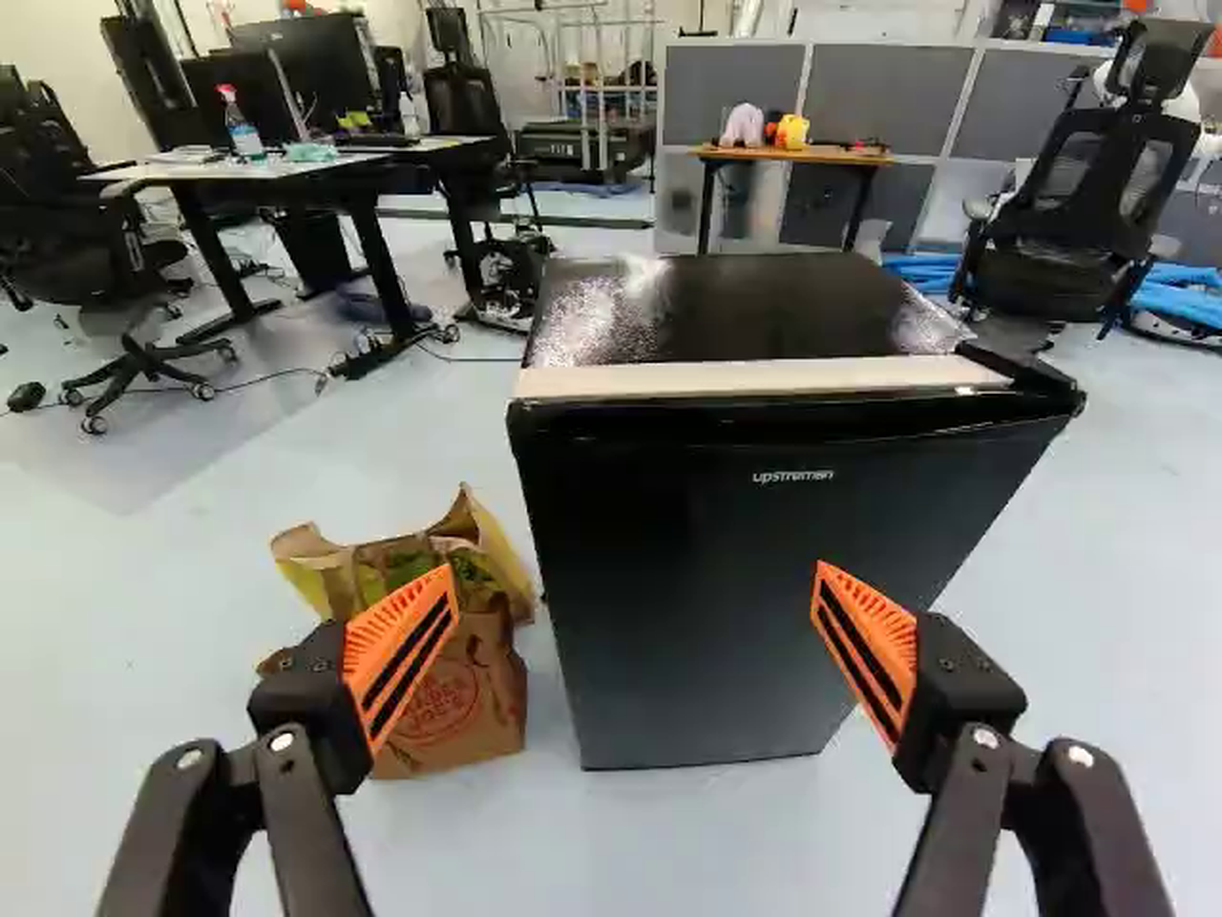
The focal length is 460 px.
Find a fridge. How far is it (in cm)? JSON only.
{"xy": [745, 574], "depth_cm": 46.9}
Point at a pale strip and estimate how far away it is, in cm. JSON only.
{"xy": [764, 379], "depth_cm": 37.8}
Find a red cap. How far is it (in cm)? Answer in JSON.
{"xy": [228, 92], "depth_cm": 157.9}
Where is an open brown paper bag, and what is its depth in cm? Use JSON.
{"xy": [449, 698], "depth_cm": 78.2}
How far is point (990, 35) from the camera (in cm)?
211.0
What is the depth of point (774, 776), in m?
0.838
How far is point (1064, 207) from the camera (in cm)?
137.8
